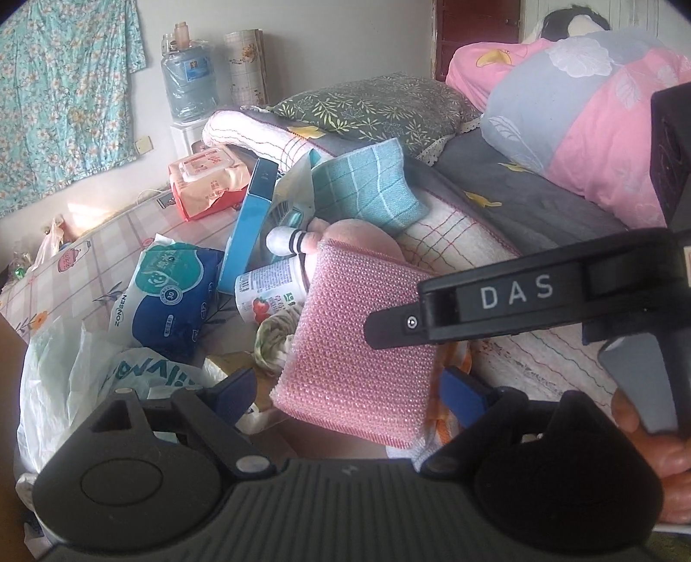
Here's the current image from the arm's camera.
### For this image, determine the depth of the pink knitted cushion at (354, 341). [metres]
It's about 0.173 m away.

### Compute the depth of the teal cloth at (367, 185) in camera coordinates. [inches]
Roughly 12.1 in.

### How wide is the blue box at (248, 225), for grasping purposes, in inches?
About 0.9 in, judging by the image.

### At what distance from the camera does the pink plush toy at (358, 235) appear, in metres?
Roughly 0.241 m.

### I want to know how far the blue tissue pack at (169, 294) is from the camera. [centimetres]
Maybe 25.4 cm.

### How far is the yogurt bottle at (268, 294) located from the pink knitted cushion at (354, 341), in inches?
Looks like 4.2 in.

